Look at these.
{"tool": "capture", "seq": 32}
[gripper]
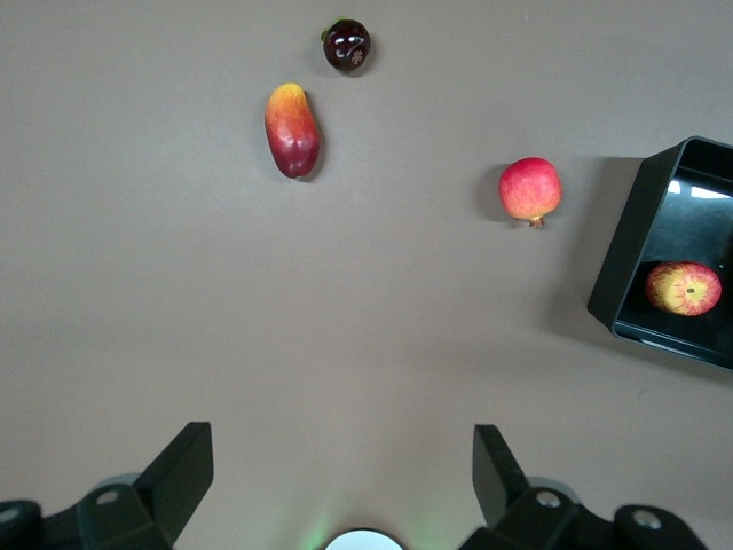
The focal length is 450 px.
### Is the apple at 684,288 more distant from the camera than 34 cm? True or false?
True.

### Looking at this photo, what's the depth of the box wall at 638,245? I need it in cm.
52.1

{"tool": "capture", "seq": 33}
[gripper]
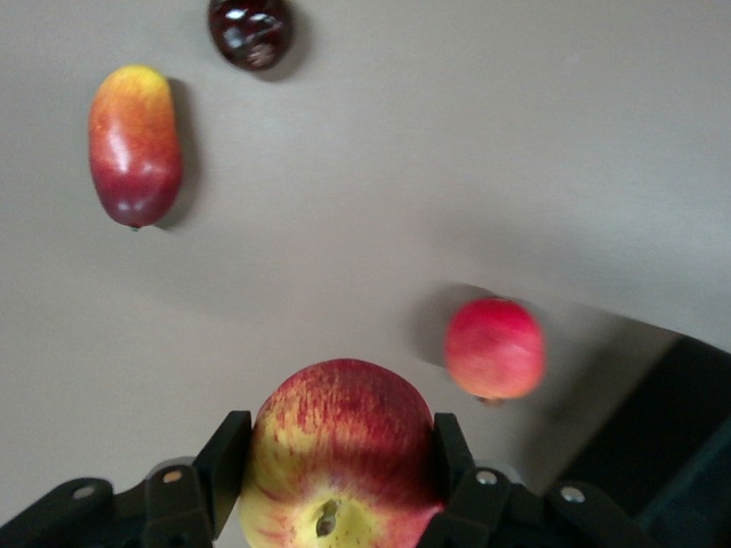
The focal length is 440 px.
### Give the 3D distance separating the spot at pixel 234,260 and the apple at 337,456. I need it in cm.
28.9

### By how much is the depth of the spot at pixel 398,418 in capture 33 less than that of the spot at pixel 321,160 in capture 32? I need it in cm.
48.5

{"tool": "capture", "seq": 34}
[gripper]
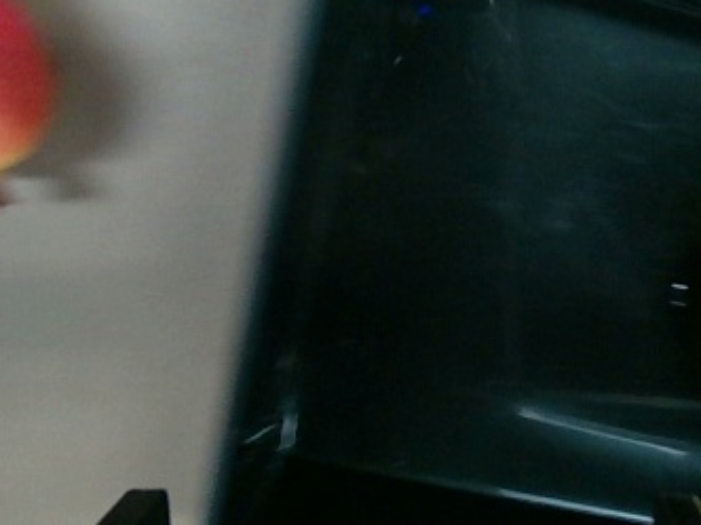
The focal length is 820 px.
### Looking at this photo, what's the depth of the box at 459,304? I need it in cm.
33.6

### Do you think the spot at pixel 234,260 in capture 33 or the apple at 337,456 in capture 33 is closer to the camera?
apple at 337,456 in capture 33

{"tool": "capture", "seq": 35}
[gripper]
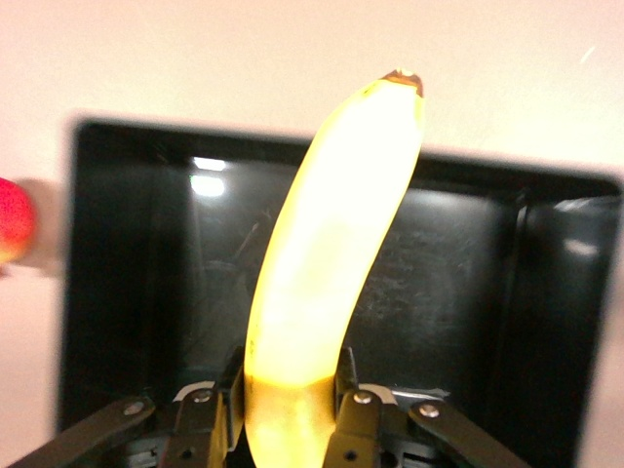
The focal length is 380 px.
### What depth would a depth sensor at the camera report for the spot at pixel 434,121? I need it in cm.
29.5

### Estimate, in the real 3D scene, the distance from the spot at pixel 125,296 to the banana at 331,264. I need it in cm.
22.4

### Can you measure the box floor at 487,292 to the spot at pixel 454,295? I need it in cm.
2.6

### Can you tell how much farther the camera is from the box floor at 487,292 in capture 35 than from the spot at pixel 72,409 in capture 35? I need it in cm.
5.6

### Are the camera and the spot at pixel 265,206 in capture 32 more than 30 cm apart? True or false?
True.

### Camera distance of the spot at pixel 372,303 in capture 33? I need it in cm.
38.7

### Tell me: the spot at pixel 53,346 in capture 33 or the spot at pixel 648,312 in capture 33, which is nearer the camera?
spot at pixel 648,312 in capture 33

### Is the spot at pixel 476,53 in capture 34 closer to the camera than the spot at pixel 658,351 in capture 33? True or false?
True.

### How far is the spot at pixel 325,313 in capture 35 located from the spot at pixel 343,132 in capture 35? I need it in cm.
5.7

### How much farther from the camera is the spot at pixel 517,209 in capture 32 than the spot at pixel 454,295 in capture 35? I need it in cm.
25.0

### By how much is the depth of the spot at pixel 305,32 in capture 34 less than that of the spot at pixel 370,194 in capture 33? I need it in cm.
15.7

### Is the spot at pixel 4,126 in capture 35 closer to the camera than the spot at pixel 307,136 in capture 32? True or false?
True.

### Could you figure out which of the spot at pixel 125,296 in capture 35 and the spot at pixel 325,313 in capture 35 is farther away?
spot at pixel 125,296 in capture 35

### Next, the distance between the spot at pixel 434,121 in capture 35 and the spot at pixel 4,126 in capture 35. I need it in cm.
35.8

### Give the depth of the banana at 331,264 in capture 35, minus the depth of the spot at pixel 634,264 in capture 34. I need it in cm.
-20.4

